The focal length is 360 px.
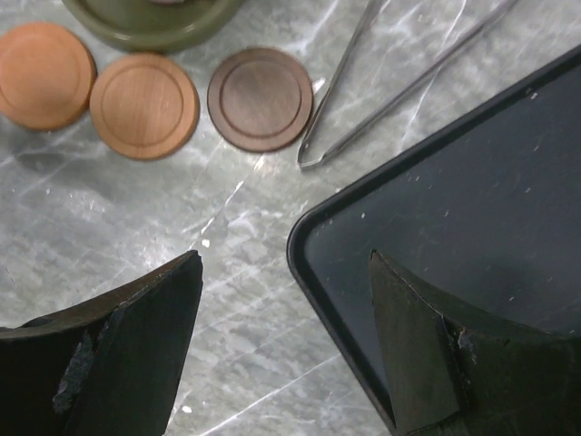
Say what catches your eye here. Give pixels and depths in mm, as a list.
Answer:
- darker brown saucer (260, 98): 302 mm
- black tray (454, 181): 308 mm

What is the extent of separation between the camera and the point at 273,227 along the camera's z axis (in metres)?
0.306

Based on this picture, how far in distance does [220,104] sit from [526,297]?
31.3 centimetres

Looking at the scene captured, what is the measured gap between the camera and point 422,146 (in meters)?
0.285

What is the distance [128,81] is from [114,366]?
0.926 ft

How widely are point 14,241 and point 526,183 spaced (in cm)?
44.5

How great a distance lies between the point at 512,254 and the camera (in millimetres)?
309

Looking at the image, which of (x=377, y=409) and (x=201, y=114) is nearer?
(x=377, y=409)

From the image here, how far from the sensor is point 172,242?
30.4cm

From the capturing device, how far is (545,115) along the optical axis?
1.019ft

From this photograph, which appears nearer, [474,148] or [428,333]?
[428,333]

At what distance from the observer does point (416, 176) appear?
12.12 inches

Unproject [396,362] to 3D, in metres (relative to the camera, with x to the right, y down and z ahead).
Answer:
(0.030, 0.045, 0.109)

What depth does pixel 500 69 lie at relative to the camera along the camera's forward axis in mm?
311

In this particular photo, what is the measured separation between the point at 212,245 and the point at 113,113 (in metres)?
0.139

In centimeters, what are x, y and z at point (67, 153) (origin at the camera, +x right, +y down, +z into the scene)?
(-19.7, -5.4, 30.4)

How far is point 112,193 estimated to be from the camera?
304 millimetres

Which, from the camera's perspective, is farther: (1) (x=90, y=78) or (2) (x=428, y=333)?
(1) (x=90, y=78)
